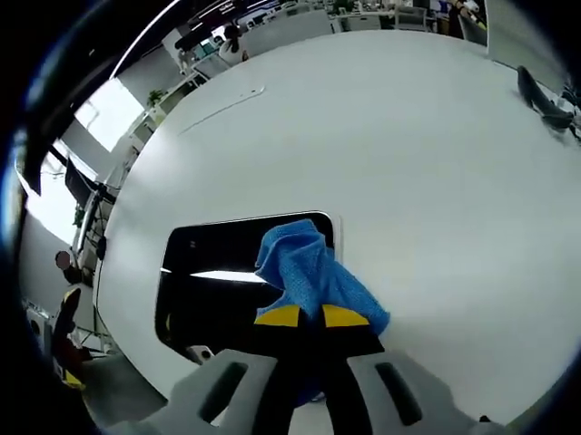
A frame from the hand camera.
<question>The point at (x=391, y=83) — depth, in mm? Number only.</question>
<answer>225</answer>
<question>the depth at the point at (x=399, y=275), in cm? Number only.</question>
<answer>12.2</answer>
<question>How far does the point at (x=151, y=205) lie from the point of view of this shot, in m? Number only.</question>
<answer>0.301</answer>
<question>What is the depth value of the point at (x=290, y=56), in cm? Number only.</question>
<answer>45.0</answer>
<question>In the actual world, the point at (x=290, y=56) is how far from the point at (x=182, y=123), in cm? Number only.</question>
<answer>41.8</answer>
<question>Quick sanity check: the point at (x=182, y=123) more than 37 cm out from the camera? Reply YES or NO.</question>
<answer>YES</answer>
